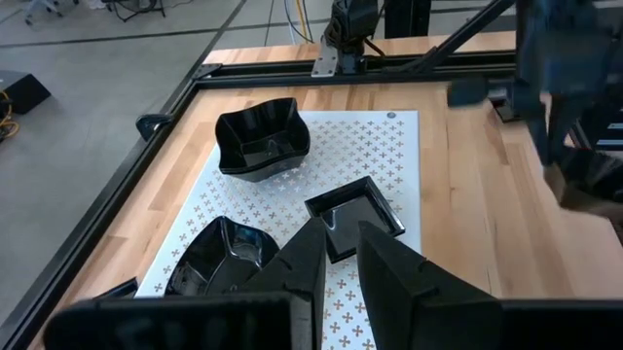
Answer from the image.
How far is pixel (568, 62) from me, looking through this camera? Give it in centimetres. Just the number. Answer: 24.1
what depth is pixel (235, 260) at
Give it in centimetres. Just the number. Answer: 24.9
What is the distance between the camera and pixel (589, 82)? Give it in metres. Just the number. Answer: 0.243
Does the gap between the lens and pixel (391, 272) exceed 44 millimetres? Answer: yes
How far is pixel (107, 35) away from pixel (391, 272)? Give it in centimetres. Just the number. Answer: 430.9
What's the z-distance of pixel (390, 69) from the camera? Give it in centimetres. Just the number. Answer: 64.2
